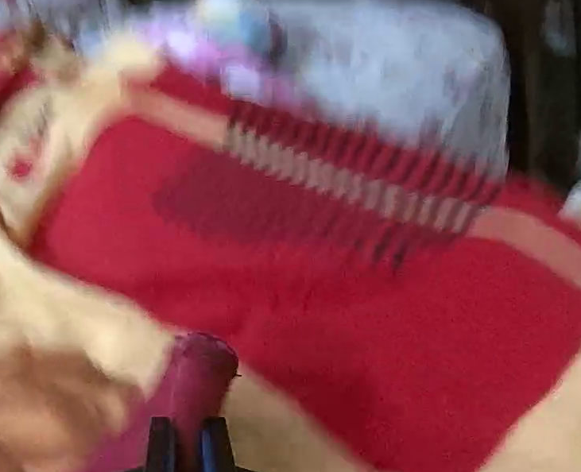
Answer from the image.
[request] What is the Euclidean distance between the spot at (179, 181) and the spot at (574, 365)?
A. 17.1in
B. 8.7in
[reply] B
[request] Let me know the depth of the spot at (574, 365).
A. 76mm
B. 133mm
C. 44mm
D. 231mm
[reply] B
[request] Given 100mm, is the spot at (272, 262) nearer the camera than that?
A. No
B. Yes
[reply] A
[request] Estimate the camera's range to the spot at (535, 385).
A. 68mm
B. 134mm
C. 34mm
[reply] B
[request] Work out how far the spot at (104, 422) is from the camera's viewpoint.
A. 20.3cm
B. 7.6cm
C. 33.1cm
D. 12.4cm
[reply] A
